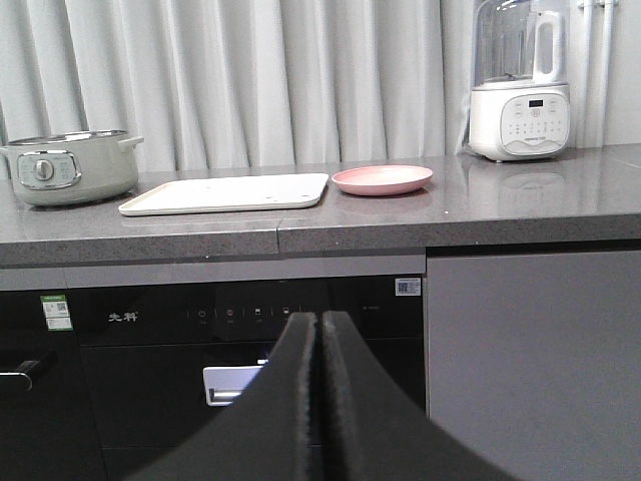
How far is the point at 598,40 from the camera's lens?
48.51 inches

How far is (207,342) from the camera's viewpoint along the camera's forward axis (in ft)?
2.791

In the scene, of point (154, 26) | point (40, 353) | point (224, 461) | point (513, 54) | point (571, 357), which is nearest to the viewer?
point (224, 461)

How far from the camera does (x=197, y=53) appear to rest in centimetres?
134.2

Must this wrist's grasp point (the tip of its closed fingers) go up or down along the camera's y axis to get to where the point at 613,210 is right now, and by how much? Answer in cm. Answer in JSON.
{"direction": "up", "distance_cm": 5.2}

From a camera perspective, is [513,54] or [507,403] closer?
[507,403]

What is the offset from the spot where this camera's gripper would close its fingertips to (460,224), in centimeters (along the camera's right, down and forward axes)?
(21.1, -3.1, 62.2)

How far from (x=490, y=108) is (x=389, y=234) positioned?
1.800 ft

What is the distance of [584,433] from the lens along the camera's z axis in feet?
2.760

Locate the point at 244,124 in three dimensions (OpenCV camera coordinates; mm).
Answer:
(-208, -282, 1386)

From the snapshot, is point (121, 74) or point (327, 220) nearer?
point (327, 220)

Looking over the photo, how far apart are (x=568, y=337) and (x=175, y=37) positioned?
114.1cm

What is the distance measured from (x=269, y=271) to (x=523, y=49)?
31.95 inches

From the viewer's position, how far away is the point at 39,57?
4.475 feet

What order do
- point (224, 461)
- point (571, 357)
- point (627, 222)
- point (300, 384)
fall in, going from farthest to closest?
point (571, 357) → point (627, 222) → point (300, 384) → point (224, 461)

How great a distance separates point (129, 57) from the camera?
4.373 ft

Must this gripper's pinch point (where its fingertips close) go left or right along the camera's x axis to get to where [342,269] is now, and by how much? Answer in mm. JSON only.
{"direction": "right", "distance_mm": 36}

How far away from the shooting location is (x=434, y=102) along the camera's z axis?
1314mm

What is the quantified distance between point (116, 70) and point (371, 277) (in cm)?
101.9

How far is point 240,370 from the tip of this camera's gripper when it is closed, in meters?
0.786

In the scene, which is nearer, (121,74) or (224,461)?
(224,461)

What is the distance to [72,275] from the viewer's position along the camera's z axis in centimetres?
83.1

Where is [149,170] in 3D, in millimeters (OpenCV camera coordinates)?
(-490, -158, 1438)

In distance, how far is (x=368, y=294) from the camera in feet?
2.634

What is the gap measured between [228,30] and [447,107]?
610 mm

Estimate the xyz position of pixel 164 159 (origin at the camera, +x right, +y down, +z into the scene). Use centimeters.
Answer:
(-44.3, -18.8, 142.4)

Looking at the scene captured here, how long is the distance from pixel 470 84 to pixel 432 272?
69.8cm
